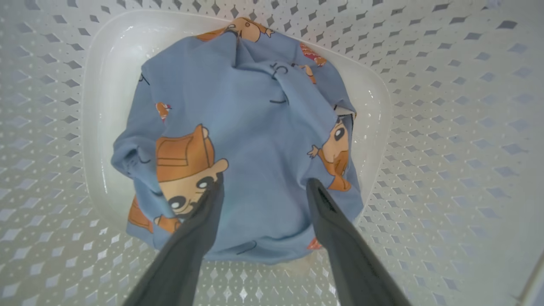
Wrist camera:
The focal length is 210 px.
Which one's nearer, the surface at [104, 63] or the surface at [232, 168]?

surface at [232, 168]

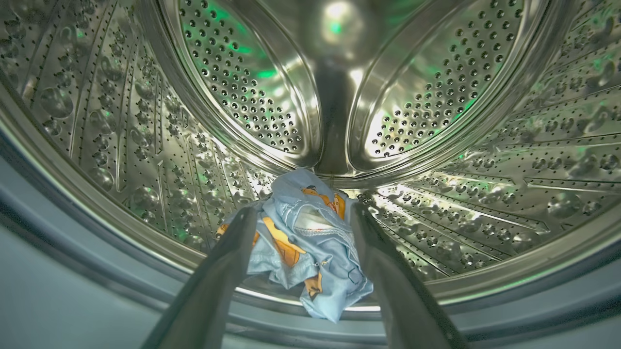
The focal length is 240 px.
Which one's nearer, the surface at [509, 301] or the surface at [531, 96]?

surface at [509, 301]

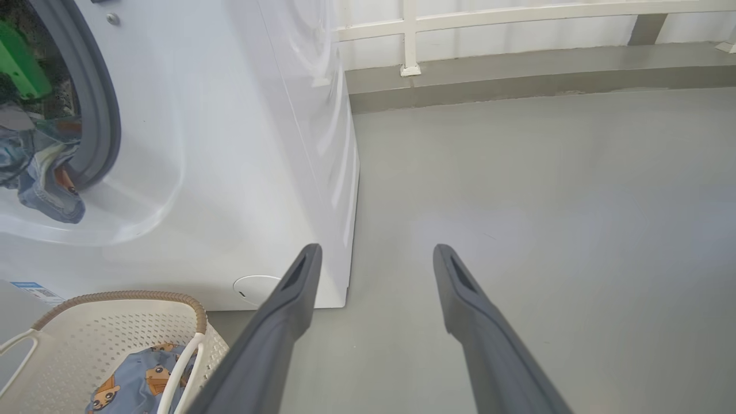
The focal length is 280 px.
Which one's nearer, the surface at [482, 236] or the surface at [147, 392]?

surface at [147, 392]

